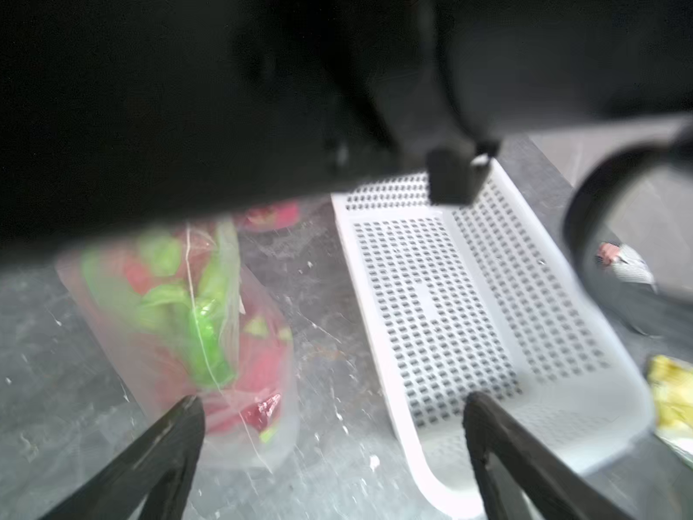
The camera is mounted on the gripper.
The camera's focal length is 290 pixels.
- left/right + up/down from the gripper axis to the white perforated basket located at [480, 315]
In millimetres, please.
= right 207; down 177
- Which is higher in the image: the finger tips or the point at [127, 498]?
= the finger tips
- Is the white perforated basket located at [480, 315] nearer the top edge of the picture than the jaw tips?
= yes
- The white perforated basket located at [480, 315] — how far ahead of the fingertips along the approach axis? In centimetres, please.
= 26.5
